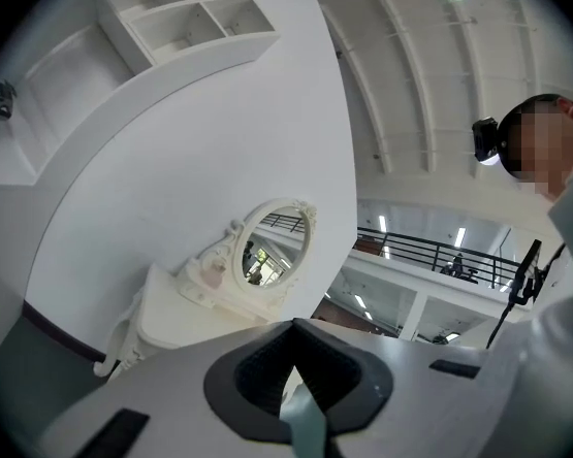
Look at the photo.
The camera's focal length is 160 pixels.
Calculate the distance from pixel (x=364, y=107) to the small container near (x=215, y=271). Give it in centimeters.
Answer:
approx 565.3 centimeters
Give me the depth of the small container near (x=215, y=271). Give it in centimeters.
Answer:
Around 68.8 centimeters.
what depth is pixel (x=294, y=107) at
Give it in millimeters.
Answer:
Approximately 929 millimeters.
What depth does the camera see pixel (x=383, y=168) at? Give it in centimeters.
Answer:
472.6 centimeters or so.
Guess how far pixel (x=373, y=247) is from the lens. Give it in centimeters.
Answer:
Maybe 373.1 centimeters.
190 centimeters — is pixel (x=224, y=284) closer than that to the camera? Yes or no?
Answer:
yes
